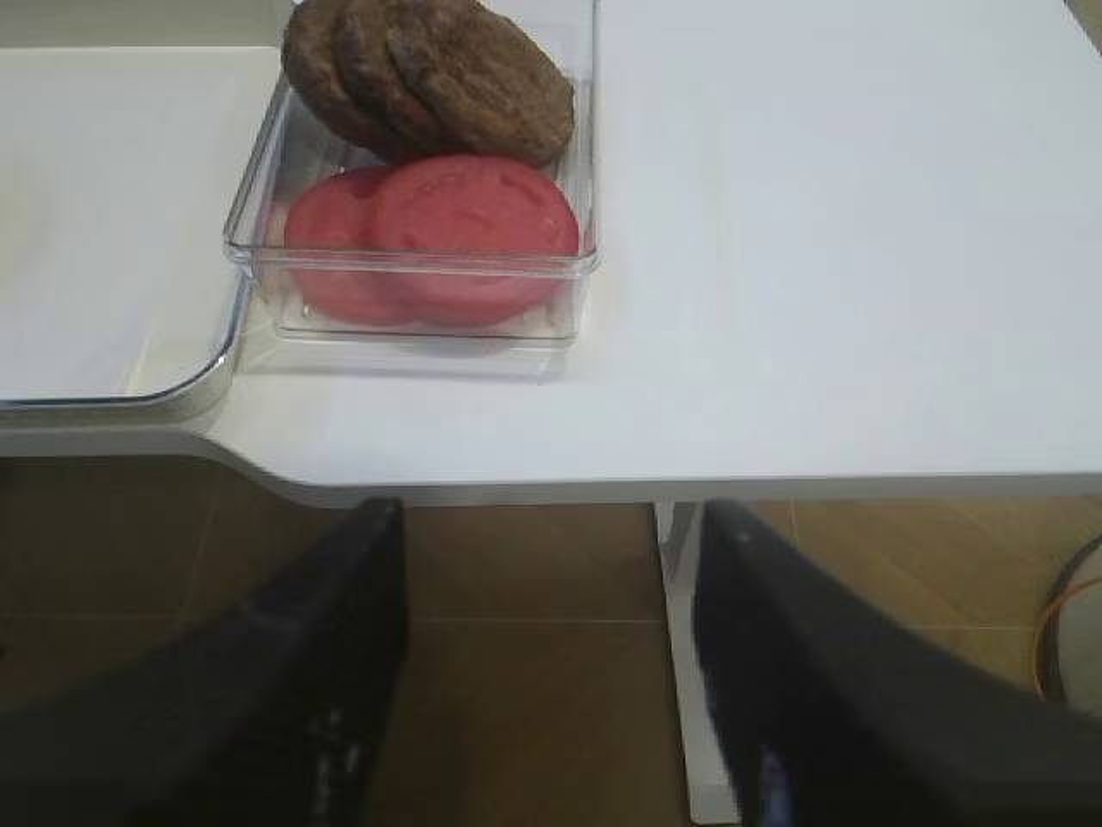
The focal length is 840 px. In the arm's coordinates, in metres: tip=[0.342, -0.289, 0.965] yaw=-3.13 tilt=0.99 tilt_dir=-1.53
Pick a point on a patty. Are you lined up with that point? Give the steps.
Patty: pixel (465, 59)
Where the gripper would land if lowered straight down: (569, 768)
Gap right in the image ≈ -0.042 m
Gap up in the image ≈ 0.281 m
Image right, in the arm's axes = (cos(yaw), sin(yaw)) = (cos(-3.13), sin(-3.13)) = (-1.000, -0.012)
Image up, in the arm's axes = (-sin(yaw), cos(yaw)) = (0.012, -1.000)
Move = gap right * image right + gap up * image up = -0.042 * (-1.000, -0.012) + 0.281 * (0.012, -1.000) = (0.045, -0.280) m
New position = tip + move = (0.342, -0.289) + (0.045, -0.280) = (0.387, -0.569) m
Distance to move = sqrt(0.045^2 + (-0.280)^2) = 0.284 m
Lined up (within 0.02 m)? 0.284 >= 0.02, so no
